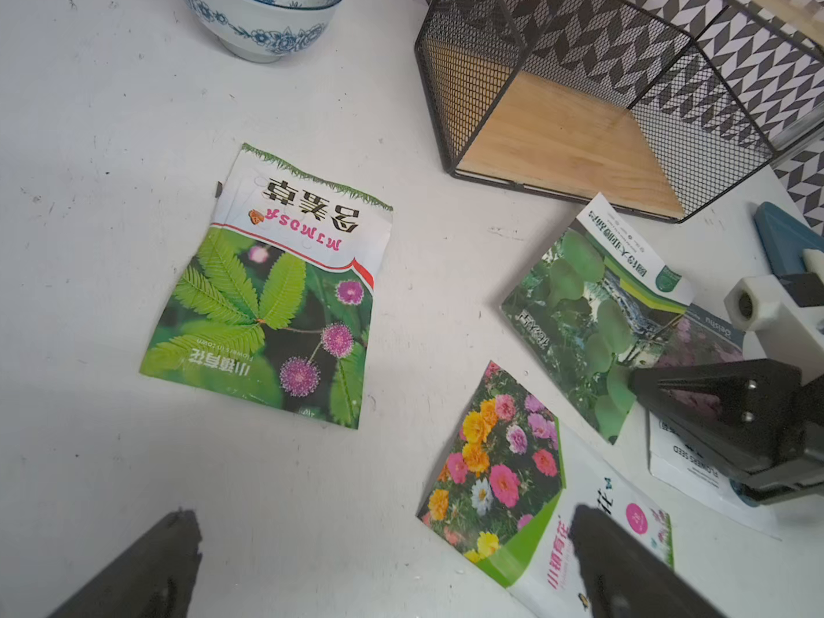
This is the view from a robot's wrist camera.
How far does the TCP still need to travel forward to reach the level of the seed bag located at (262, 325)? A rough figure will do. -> That'd be 11 cm.
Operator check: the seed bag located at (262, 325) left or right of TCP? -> I'm going with left.
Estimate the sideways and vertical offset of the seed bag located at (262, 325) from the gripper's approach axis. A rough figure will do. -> The gripper should go 5 cm to the left and 2 cm down.
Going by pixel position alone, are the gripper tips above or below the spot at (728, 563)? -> In the shot, the gripper tips are above the spot at (728, 563).
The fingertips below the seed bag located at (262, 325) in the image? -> Yes.
